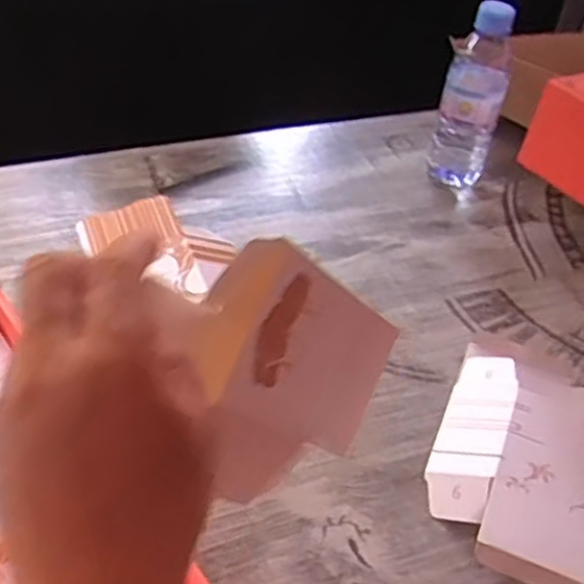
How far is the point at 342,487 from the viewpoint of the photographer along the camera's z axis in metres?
0.513

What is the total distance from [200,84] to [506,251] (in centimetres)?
71.6

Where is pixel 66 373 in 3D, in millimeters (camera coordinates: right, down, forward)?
(-75, 27, 248)

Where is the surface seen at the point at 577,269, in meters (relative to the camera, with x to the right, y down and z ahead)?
(0.270, -0.021, 0.693)

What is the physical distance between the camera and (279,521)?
0.493 m

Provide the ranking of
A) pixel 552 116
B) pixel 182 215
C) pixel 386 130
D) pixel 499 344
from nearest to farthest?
1. pixel 552 116
2. pixel 499 344
3. pixel 182 215
4. pixel 386 130

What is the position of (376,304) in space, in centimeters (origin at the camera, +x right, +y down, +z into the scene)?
(7.3, 1.1, 63.8)

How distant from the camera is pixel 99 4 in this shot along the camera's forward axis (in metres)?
1.078

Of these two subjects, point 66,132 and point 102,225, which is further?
point 66,132

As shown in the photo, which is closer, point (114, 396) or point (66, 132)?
point (114, 396)

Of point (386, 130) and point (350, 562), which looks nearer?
point (350, 562)

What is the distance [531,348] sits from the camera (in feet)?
2.005

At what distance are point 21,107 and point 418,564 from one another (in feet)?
3.684

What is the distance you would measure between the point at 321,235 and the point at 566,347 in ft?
0.788

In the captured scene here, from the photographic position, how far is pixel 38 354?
0.254m

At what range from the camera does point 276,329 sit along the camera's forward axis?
35.6 cm

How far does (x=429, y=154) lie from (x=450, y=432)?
34.4 centimetres

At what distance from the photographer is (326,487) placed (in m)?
0.512

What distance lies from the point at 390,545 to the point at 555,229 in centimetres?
39.9

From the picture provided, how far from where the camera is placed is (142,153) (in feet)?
2.563

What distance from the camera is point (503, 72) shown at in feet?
2.334

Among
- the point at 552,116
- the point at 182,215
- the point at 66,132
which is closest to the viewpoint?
the point at 552,116

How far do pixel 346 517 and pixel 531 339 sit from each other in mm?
235
